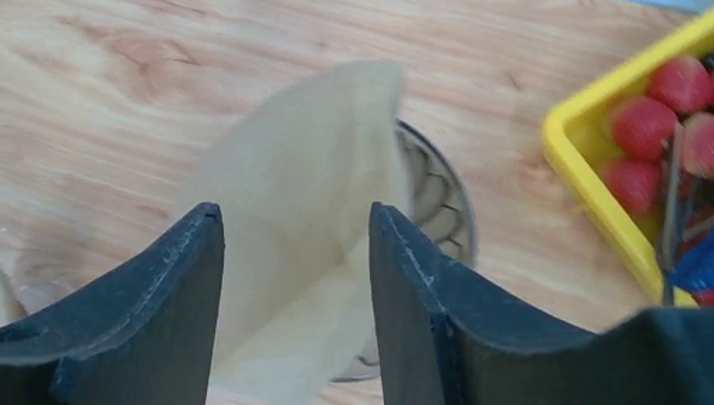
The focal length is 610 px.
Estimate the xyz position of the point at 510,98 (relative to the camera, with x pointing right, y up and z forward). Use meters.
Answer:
(0.115, 0.079, 0.468)

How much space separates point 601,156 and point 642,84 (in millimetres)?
59

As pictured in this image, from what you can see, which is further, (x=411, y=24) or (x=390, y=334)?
(x=411, y=24)

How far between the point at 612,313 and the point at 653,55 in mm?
177

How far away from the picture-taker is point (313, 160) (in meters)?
0.22

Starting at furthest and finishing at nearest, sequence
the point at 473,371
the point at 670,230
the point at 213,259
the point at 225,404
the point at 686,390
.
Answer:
1. the point at 225,404
2. the point at 670,230
3. the point at 213,259
4. the point at 473,371
5. the point at 686,390

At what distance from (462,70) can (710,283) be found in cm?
21.7

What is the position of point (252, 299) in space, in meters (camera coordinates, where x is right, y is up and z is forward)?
(-0.038, -0.035, 0.220)

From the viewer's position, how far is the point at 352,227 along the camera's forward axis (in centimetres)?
22.0

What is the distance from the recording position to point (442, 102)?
46.6 cm

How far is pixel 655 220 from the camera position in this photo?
0.43 m

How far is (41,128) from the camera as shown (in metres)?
0.46

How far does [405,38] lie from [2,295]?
33.1 centimetres

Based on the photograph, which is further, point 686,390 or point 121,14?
point 121,14

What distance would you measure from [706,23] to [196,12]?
0.37 meters

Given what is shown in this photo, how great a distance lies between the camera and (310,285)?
8.76 inches

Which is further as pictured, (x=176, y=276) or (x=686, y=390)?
(x=176, y=276)

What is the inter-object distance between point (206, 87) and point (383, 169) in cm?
29.0

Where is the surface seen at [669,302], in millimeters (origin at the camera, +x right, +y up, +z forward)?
(175, -55, 368)

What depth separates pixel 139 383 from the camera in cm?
7.5

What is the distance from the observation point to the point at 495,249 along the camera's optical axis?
45.0 cm

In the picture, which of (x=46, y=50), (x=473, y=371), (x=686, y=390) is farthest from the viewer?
(x=46, y=50)

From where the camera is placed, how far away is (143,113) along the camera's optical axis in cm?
46.0
